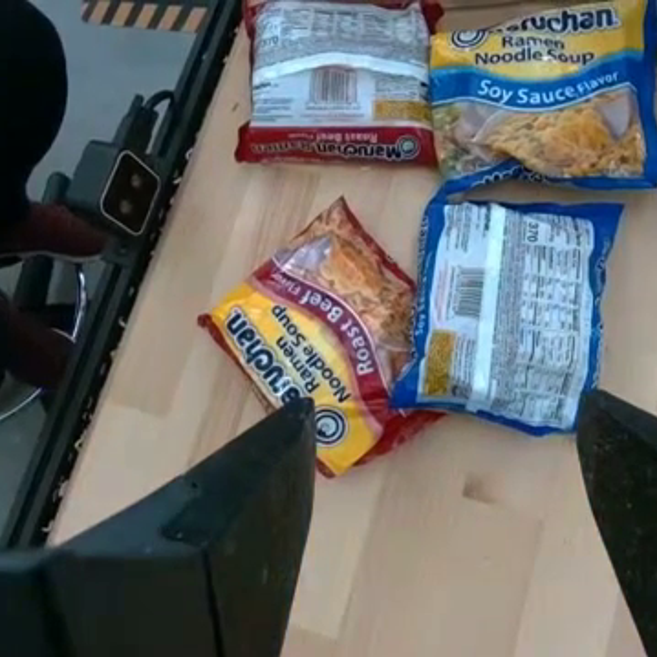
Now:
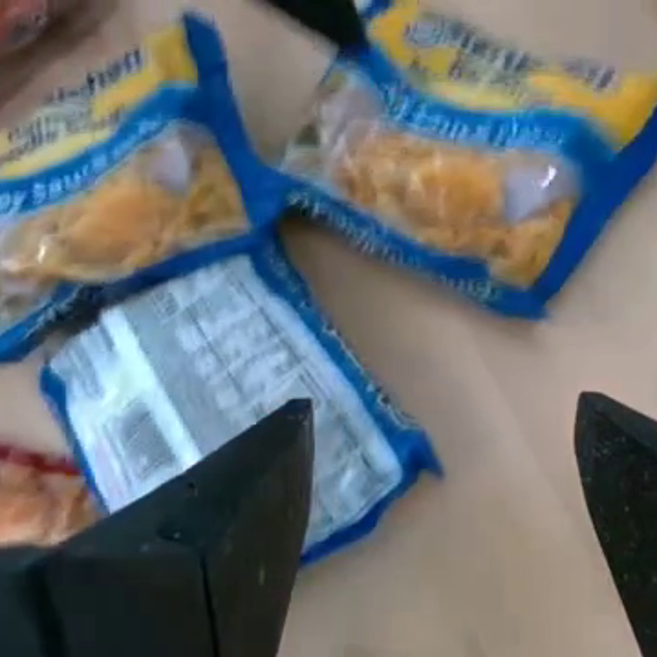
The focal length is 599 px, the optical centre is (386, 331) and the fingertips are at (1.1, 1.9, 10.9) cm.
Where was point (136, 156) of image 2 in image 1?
[595, 97]
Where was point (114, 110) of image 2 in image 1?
[584, 53]
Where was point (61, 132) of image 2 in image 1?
[544, 55]
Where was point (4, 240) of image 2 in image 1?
[491, 120]
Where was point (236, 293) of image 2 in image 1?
[571, 265]
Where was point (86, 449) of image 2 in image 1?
[435, 272]
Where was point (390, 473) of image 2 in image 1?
[567, 417]
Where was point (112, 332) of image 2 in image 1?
[492, 222]
